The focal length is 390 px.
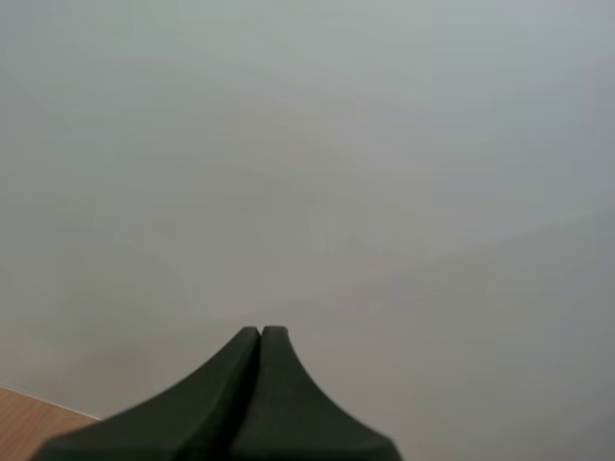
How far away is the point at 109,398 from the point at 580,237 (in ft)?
1.870

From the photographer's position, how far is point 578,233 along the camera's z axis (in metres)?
0.315

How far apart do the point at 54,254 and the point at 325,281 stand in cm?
29.9

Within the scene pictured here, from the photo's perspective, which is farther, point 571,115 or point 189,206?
point 189,206

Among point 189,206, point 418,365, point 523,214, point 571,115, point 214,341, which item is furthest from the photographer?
point 214,341

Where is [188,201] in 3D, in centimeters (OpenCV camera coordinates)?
(-11.2, -2.7, 36.4)

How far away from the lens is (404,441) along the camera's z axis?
1.464 ft

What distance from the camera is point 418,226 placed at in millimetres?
336

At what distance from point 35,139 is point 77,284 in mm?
162

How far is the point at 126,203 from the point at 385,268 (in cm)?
25.8

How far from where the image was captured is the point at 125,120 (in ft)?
1.119

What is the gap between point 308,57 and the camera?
295 mm

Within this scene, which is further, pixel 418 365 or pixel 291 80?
pixel 418 365

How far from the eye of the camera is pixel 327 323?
1.296ft

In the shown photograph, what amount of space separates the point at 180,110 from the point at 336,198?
0.501 ft

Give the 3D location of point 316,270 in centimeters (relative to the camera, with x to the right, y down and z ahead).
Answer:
(0.9, 3.8, 37.1)

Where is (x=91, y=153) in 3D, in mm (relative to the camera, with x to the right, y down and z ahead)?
(-203, -72, 361)

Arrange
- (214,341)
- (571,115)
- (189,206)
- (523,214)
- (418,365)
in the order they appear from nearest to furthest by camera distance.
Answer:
(571,115), (523,214), (189,206), (418,365), (214,341)

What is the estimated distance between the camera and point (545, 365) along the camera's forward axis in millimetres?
372

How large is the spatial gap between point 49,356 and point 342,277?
40.5 centimetres

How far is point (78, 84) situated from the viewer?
33.4cm

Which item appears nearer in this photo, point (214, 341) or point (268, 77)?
point (268, 77)

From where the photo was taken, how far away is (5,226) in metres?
0.414
